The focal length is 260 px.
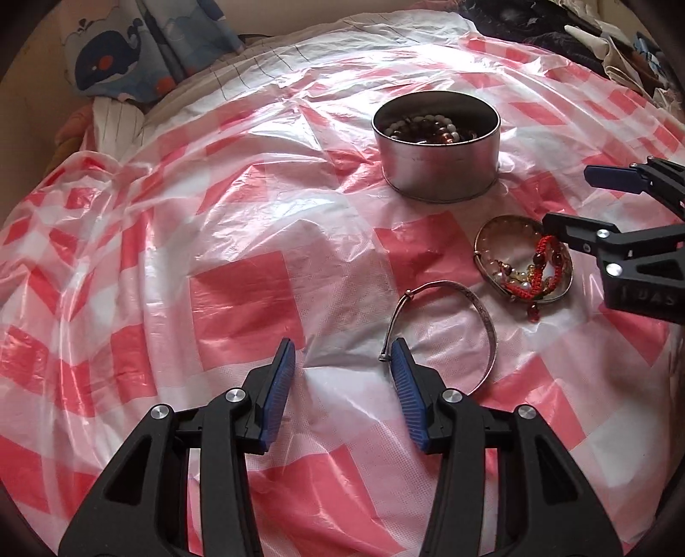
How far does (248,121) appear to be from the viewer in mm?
292

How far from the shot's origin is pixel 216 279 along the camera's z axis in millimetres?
138

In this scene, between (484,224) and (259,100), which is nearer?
(484,224)

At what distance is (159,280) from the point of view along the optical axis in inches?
5.97

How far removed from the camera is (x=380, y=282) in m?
0.14

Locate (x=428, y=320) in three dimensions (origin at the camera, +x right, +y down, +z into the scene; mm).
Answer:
(44, 21, 127)

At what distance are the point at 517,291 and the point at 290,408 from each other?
0.13 m

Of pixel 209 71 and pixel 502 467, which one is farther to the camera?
pixel 209 71

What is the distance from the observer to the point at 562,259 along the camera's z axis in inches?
4.57

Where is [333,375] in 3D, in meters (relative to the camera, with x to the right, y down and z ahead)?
(-0.004, 0.045, 0.118)

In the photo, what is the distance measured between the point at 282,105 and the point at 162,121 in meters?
0.44

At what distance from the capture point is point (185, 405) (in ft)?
0.38

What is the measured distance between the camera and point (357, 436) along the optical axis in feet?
0.33

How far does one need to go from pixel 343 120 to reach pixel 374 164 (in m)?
0.09

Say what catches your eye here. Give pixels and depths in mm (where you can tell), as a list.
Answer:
- checked sheet (240,291): 136 mm
- silver bangle (453,330)

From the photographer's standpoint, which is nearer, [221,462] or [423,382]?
[221,462]

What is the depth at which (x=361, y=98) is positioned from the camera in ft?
0.86

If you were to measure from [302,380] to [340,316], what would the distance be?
37 millimetres
